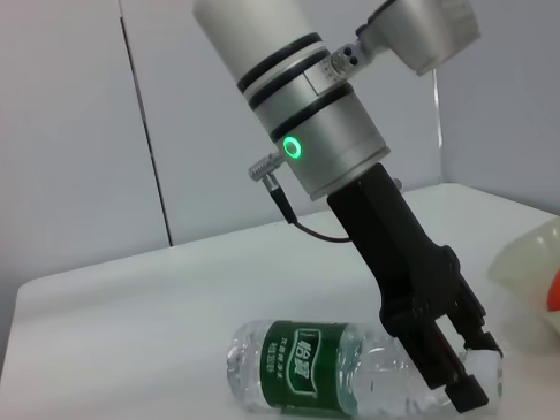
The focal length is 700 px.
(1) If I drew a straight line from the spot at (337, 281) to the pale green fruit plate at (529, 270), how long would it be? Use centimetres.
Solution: Around 20.6 cm.
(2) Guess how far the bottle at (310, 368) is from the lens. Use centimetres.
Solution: Close to 44.0 cm.
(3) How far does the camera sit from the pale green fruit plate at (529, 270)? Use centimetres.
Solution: Somewhere near 56.5 cm.
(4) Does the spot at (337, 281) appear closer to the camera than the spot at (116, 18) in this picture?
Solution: Yes.
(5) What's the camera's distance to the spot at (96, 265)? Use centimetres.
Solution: Roughly 88.2 cm from the viewpoint.
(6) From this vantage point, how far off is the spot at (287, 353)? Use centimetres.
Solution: It's roughly 44.8 cm from the lens.
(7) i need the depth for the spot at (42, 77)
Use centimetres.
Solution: 82.3 cm.
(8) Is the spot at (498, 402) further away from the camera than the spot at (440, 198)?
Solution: No.
